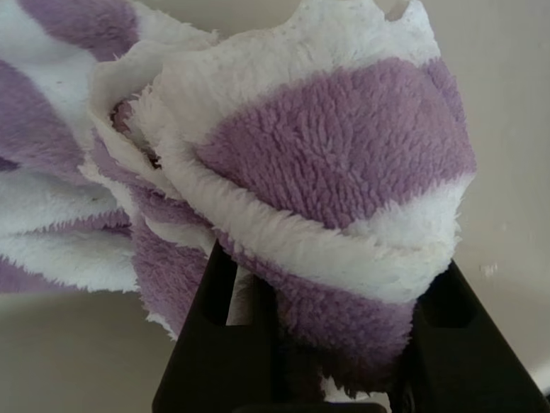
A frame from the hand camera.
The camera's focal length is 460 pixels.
[request] What's the camera's distance to the spot at pixel (82, 281) in metres?
[reply] 0.188 meters
[request] i need the depth for the spot at pixel (434, 5)
Give it in metres.
[reply] 0.201 meters
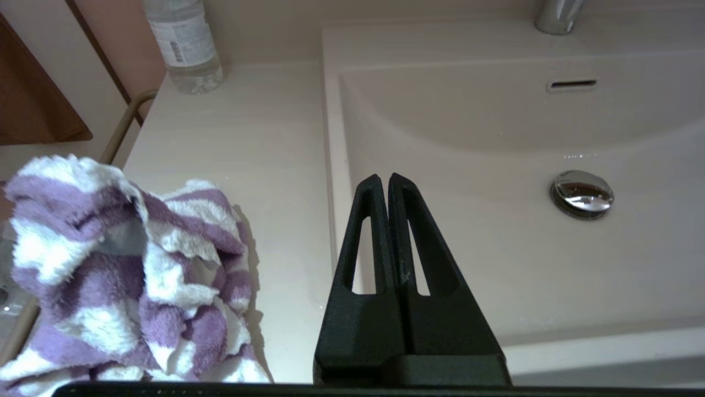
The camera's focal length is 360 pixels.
[request] What's the camera's distance to the spot at pixel (83, 319) in metres?
[reply] 0.179 meters
[request] i need the depth for the spot at pixel (582, 174)
Give it in metres.
[reply] 0.434 meters
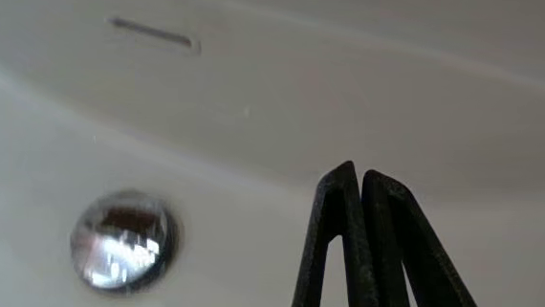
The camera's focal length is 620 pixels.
[request] What's the camera's distance to the spot at pixel (487, 97) in metres?
[reply] 0.273 meters
[request] i need the depth for the spot at pixel (180, 1)
Give it in metres.
[reply] 0.339 meters
